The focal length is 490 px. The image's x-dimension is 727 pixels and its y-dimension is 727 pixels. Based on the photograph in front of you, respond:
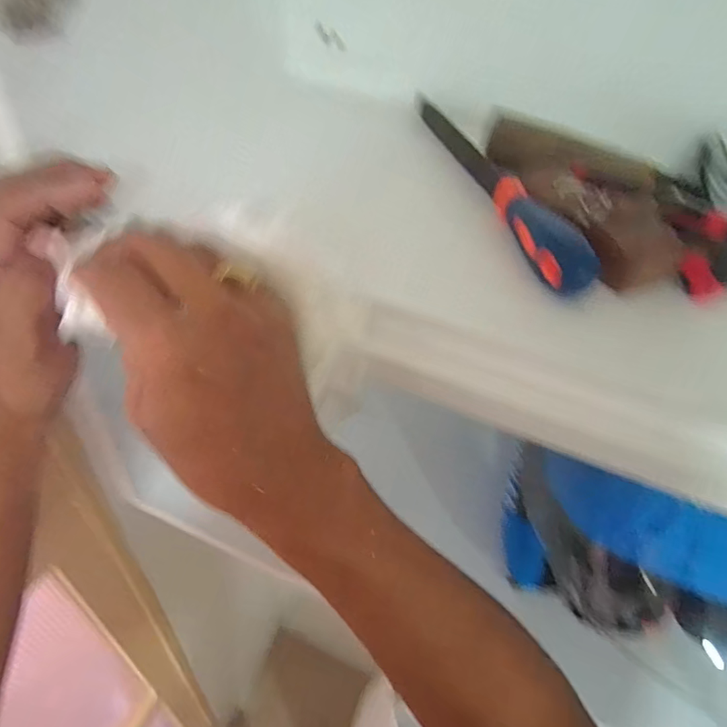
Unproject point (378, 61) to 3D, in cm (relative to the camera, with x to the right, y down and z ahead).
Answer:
(1.6, -32.4, 52.1)

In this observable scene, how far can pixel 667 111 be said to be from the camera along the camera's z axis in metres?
0.60

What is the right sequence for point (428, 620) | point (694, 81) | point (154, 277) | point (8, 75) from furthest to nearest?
point (694, 81), point (8, 75), point (428, 620), point (154, 277)

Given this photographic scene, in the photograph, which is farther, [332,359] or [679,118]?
[679,118]

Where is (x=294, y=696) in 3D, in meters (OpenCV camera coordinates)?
(-0.260, 1.253, 1.833)

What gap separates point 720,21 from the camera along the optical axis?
0.53 meters

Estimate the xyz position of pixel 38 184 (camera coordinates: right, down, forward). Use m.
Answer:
(-0.164, -0.090, 0.246)

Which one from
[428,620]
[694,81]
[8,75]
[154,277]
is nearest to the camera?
[154,277]

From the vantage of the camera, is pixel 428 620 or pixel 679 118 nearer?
pixel 428 620

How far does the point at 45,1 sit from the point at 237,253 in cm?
18.4

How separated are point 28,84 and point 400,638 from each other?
364 millimetres

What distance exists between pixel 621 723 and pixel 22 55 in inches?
28.41

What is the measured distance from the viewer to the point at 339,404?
0.28 meters

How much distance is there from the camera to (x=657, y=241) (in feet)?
0.93

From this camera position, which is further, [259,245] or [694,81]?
[694,81]

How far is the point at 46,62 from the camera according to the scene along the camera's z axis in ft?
0.93

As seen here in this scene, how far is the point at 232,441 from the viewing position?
196 millimetres

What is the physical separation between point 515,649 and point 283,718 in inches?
78.32

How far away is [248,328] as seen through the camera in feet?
0.65

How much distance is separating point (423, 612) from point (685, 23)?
2.237 ft

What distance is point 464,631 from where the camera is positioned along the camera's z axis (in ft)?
0.81

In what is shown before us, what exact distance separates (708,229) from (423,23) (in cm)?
38.8

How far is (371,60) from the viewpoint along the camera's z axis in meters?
0.52
